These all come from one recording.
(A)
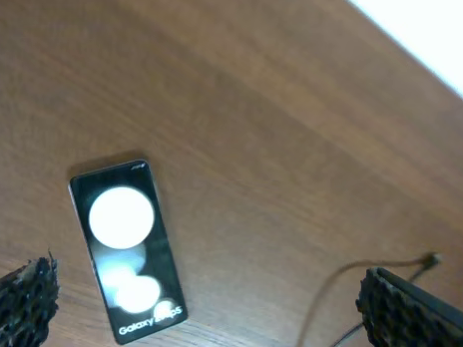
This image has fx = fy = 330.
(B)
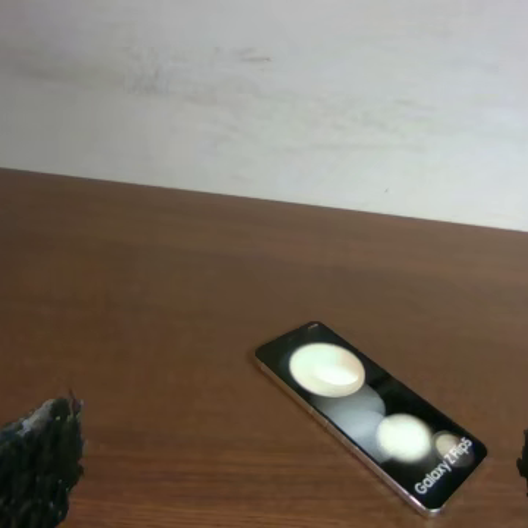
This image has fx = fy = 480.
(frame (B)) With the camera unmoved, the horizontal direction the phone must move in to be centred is left.
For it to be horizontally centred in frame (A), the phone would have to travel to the right.
